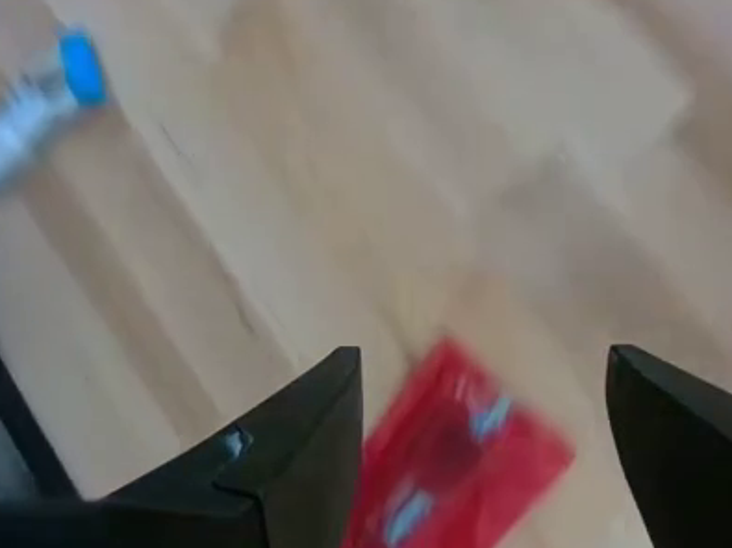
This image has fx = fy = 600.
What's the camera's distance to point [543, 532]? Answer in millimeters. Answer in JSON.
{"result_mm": 208}

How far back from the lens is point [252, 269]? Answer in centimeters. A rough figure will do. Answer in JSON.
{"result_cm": 26}

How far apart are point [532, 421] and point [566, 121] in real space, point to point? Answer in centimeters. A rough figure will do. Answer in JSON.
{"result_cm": 10}

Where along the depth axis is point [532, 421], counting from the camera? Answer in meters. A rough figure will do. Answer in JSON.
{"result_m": 0.21}

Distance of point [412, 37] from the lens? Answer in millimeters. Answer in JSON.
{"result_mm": 221}

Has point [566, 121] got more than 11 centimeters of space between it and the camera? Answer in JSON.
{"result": true}

